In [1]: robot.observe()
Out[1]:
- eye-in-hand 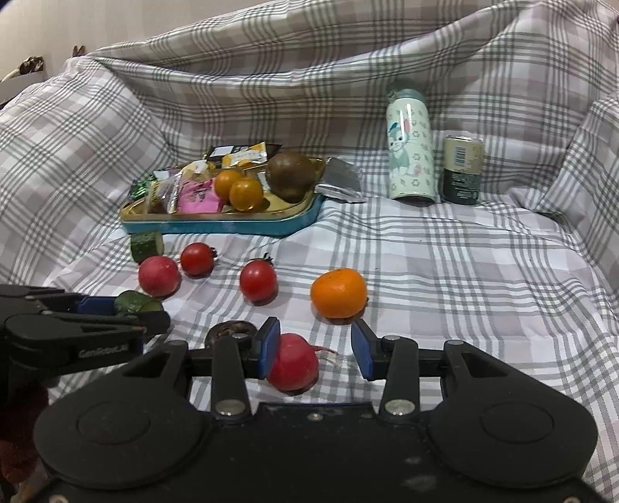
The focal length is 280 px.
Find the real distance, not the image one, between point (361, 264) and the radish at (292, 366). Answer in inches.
Approx. 5.4 inches.

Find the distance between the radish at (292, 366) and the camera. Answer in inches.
Approx. 6.3 inches.

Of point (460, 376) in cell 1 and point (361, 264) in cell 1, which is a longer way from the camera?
Point (361, 264) in cell 1.

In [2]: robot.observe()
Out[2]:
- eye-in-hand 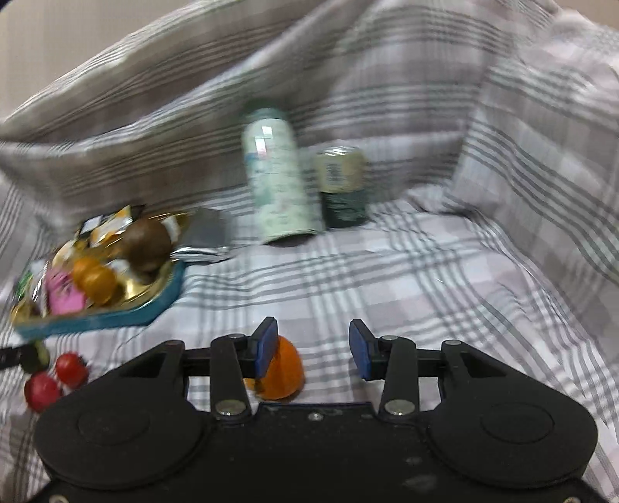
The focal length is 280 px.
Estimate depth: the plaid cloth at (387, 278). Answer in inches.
Approx. 10.1 inches.

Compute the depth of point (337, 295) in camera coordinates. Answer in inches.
Approx. 9.8 inches.

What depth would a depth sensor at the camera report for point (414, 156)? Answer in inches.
Approx. 13.0 inches.

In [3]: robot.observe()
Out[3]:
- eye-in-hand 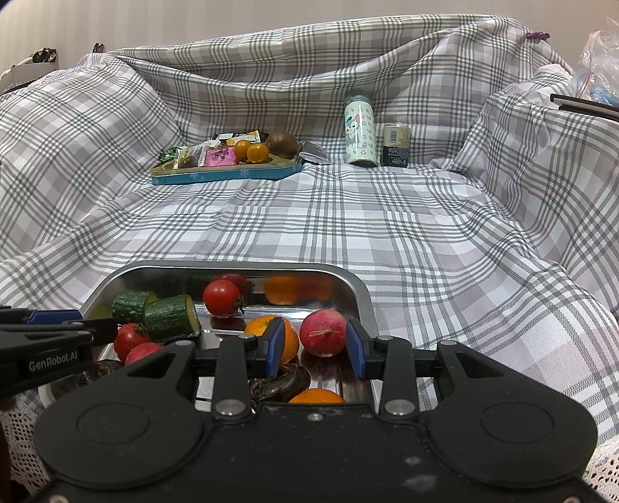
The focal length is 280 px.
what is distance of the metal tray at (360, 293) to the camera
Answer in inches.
Approx. 9.1 inches.

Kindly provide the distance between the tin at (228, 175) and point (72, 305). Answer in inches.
Approx. 13.6 inches.

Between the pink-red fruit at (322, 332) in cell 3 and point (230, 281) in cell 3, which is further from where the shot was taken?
Point (230, 281) in cell 3.

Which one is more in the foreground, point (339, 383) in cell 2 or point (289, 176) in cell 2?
Point (339, 383) in cell 2.

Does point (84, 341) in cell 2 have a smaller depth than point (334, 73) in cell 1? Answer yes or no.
Yes.

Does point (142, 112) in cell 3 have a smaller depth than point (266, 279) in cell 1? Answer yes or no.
No.

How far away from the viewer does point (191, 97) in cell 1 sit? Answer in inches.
Approx. 16.8 inches.

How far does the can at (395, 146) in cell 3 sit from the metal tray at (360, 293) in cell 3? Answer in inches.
Approx. 16.8 inches.

